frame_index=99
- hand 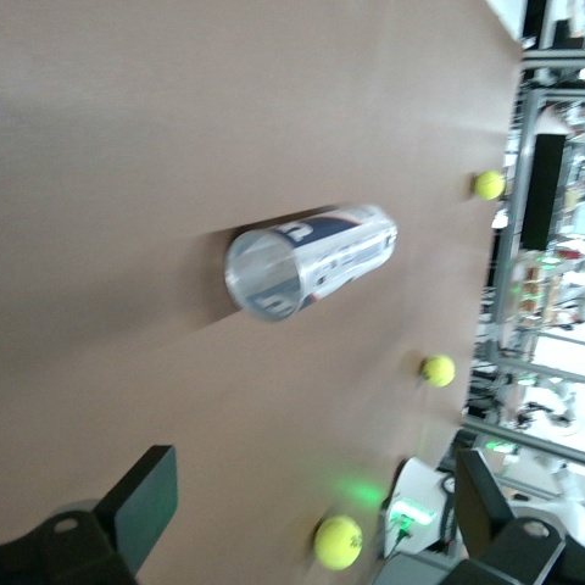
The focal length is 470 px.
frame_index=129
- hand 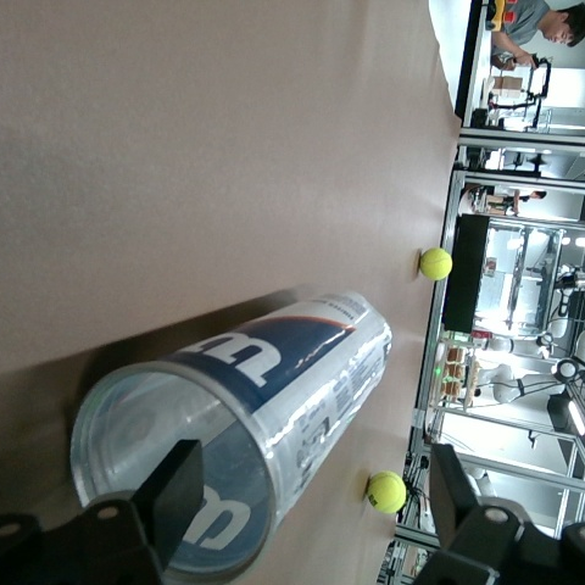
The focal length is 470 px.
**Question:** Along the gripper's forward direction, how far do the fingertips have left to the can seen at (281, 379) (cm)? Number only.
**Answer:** 0.9

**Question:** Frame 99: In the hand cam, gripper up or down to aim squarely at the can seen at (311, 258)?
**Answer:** up

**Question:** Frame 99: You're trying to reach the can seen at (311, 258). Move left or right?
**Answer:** left

